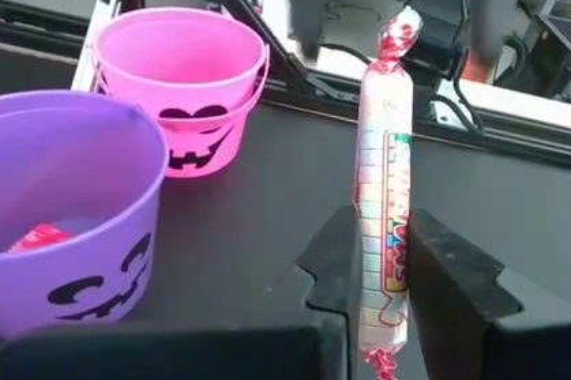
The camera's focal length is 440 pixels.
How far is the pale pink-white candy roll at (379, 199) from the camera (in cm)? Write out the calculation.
True size ≈ 1.3 cm
Endpoints: (353, 199), (409, 201)
Size in pixels = √((409 - 353)² + (201 - 199)²) = 56 px
Depth = focal length × true size / size in pixels = 440 × 1.3 / 56 = 10.2 cm
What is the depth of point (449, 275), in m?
0.071
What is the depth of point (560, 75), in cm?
195.3
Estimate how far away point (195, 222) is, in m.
0.385
